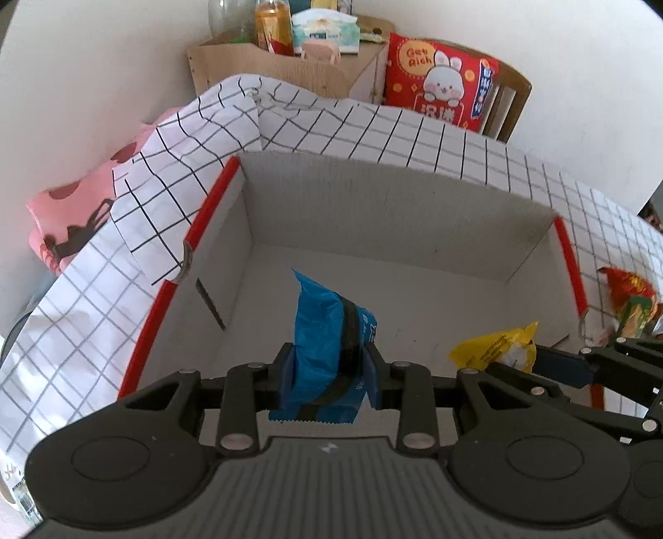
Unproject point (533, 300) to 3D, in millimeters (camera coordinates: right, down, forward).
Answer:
(181, 21, 234)

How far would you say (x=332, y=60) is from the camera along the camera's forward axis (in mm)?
489

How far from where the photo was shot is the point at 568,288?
0.183 metres

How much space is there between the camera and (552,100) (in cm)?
73.7

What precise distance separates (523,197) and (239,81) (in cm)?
43.3

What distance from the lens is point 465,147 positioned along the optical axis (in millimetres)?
422

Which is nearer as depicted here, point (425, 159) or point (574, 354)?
point (574, 354)

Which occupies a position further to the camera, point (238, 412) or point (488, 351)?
point (488, 351)

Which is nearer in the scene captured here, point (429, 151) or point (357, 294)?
point (357, 294)

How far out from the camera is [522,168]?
40.8 cm

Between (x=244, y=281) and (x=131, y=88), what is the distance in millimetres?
442

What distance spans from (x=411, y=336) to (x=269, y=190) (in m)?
0.173

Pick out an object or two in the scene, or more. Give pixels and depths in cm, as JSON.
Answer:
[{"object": "blue snack packet", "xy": [327, 332], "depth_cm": 13.8}, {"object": "open cardboard box", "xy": [373, 216], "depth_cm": 25.7}]

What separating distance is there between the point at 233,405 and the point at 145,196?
32.9 centimetres

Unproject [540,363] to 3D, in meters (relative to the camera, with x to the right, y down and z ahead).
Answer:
(0.140, 0.057, 0.168)

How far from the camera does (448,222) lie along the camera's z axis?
0.812ft

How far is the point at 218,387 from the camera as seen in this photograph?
0.091m

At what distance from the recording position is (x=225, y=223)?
0.223 m
